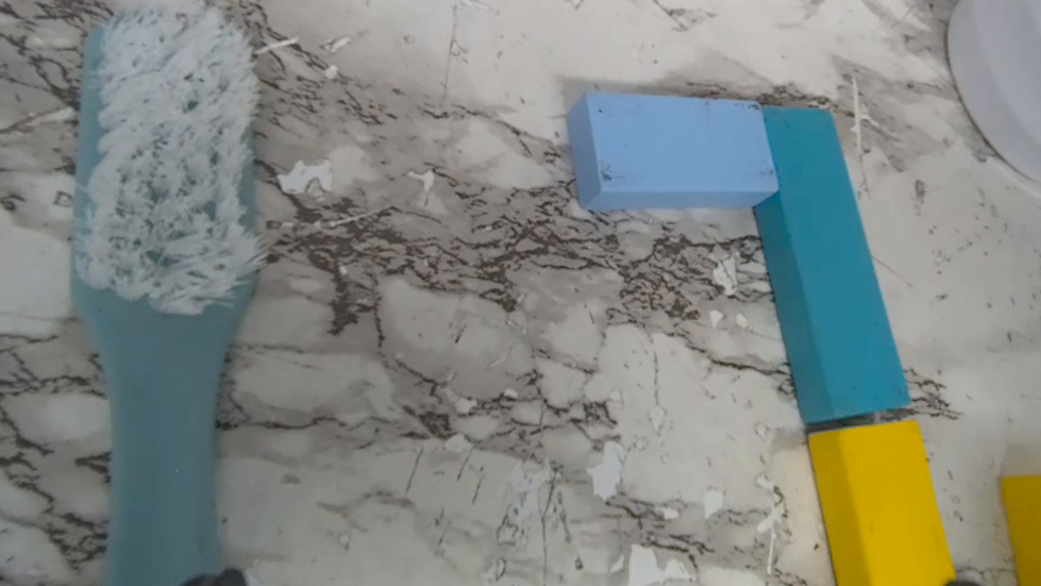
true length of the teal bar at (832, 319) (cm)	8.9
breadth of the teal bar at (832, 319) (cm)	3.1
